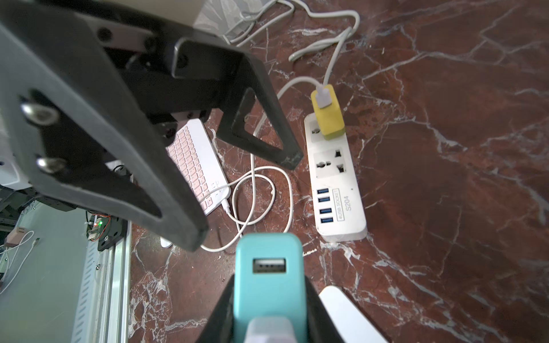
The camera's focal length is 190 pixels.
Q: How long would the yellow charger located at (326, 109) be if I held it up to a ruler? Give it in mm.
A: 55 mm
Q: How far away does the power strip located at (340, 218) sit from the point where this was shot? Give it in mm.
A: 197 mm
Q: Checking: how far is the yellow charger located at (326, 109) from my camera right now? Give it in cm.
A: 20.8 cm
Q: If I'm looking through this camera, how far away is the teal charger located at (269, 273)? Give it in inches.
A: 2.7 in
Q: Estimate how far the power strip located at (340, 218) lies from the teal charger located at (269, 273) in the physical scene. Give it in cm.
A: 14.8 cm
